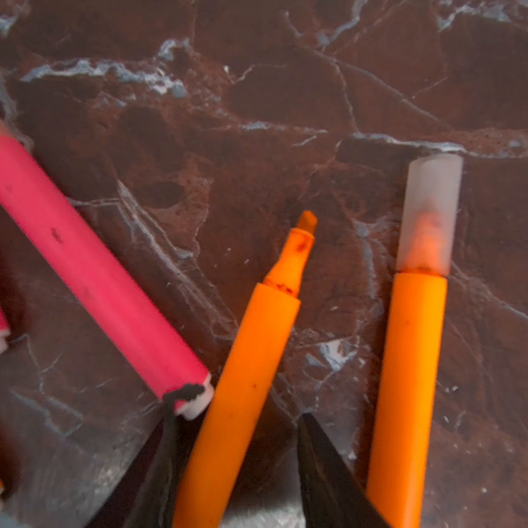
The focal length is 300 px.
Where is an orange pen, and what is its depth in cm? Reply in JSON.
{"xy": [224, 437], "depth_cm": 8.5}
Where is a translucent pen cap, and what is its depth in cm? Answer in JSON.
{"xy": [432, 191], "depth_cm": 9.6}
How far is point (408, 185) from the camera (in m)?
0.101
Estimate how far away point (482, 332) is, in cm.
10.6
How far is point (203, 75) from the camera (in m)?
0.105
